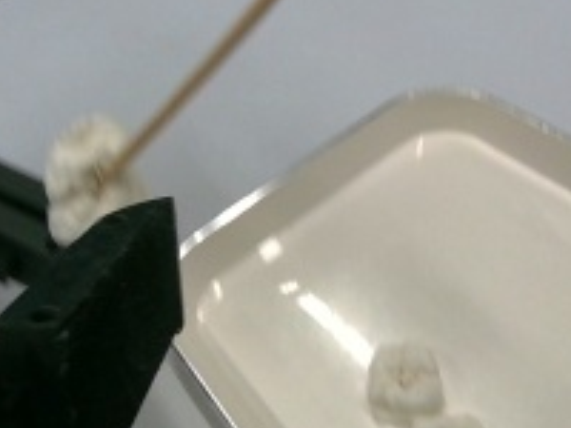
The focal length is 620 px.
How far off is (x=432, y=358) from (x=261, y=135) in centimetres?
14.3

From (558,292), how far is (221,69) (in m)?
0.210

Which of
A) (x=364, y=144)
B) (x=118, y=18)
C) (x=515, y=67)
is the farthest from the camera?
(x=118, y=18)

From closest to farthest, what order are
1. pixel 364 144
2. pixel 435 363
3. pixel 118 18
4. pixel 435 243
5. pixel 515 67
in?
1. pixel 435 363
2. pixel 435 243
3. pixel 364 144
4. pixel 515 67
5. pixel 118 18

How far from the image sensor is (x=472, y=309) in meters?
0.197

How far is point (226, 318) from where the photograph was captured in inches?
8.69

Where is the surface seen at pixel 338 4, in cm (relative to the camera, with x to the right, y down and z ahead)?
(3.1, -12.0, 34.9)

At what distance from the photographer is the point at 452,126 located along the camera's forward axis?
0.251 meters

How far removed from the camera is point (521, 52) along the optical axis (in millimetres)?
281

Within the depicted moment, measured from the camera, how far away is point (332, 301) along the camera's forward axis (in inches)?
8.41

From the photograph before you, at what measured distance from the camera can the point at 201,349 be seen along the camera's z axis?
212mm

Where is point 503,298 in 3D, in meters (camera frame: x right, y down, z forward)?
(0.071, 0.027, 0.197)

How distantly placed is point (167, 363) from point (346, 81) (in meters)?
0.158

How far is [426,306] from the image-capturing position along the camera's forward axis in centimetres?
20.2

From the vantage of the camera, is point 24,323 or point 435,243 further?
point 435,243

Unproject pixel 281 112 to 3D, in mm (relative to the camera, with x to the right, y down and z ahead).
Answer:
(-1, -48, 294)

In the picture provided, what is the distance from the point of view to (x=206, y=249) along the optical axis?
0.227m

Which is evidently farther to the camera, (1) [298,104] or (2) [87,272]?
(1) [298,104]

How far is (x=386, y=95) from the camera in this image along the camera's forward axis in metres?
0.284

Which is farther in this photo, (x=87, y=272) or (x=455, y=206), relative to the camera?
(x=455, y=206)

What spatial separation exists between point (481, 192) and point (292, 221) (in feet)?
0.239

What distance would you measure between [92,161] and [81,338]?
9.3cm

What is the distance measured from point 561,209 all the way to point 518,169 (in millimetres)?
25
